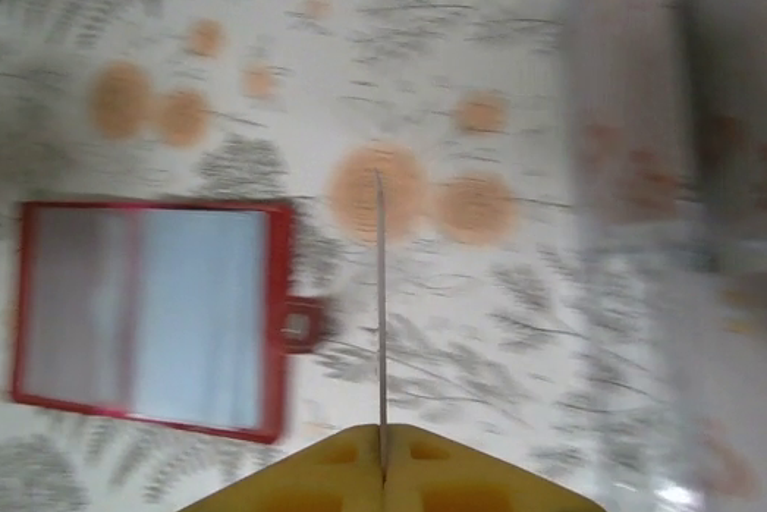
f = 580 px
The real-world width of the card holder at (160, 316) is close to 10.4 centimeters.
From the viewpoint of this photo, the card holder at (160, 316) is 27.4 centimeters away.
